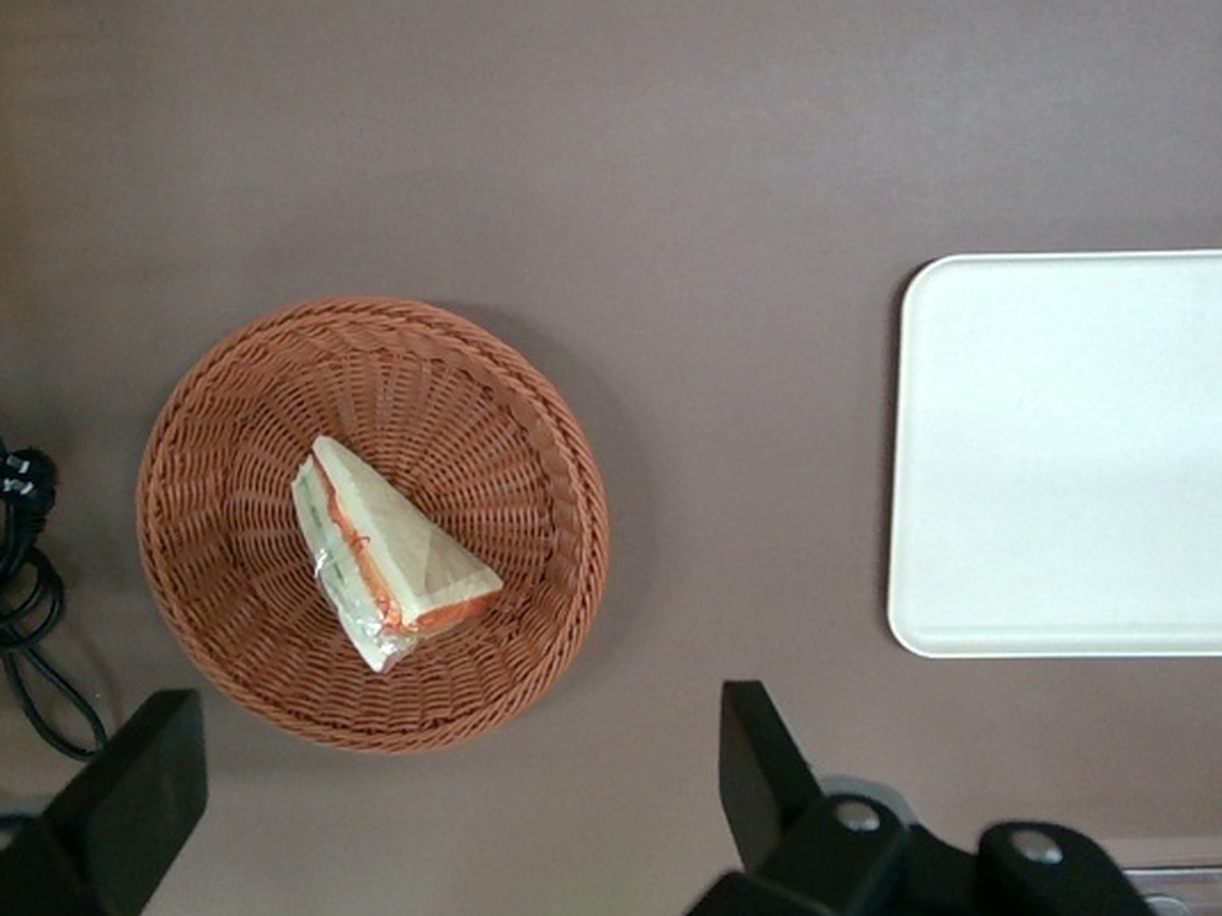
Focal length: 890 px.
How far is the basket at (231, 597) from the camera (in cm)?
54.9
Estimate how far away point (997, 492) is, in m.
0.57
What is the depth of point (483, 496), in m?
0.57
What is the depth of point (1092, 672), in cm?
59.3
